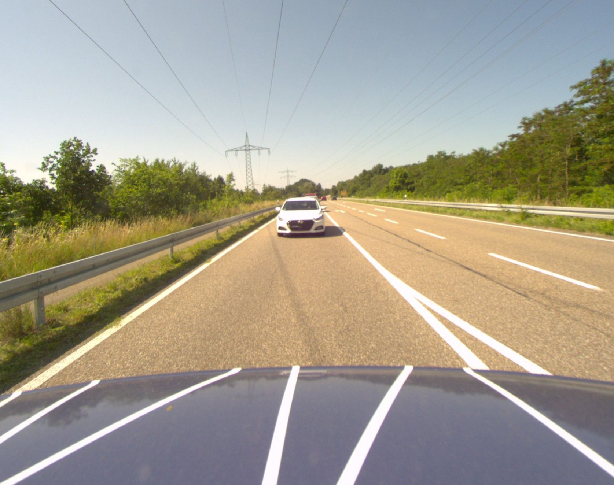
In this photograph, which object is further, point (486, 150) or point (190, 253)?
point (486, 150)

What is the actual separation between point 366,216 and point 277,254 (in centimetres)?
1520

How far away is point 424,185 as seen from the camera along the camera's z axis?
54.9 meters

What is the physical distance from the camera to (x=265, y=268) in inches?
313

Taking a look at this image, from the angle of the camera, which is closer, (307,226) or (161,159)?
(307,226)

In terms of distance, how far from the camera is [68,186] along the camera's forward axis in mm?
14493

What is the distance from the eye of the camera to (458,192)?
3167 cm

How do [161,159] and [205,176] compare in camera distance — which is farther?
[205,176]

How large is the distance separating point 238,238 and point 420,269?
7686 mm

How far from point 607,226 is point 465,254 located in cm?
523

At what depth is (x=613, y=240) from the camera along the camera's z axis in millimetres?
9907

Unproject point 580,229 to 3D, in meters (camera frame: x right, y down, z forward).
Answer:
(8.88, -0.48, 11.21)

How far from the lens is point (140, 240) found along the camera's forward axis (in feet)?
40.3

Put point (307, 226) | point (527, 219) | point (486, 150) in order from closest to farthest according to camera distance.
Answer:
point (307, 226) → point (527, 219) → point (486, 150)

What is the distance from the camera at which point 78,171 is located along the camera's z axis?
15.2m

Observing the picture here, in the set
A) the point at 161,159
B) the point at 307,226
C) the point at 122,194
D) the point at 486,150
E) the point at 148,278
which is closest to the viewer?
the point at 148,278

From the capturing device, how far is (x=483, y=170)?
33.8 meters

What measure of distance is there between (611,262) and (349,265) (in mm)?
5484

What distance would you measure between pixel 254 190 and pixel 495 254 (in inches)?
2337

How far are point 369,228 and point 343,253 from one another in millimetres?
6577

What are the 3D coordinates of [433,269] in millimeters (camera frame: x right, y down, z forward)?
(2665, 542, 7337)

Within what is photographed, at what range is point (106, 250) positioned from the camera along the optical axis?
10.6 m

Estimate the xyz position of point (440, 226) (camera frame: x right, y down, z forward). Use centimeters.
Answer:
(612, -82, 1566)
